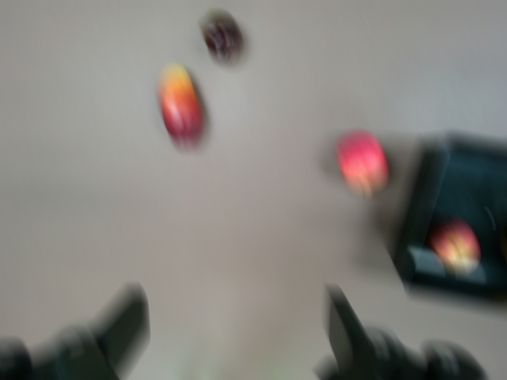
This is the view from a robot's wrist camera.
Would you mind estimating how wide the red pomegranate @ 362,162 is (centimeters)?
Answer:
8 centimeters or so.
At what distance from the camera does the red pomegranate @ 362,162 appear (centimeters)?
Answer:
That's 48 centimeters.
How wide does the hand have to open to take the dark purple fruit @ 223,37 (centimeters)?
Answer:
That'd be about 6 centimeters.
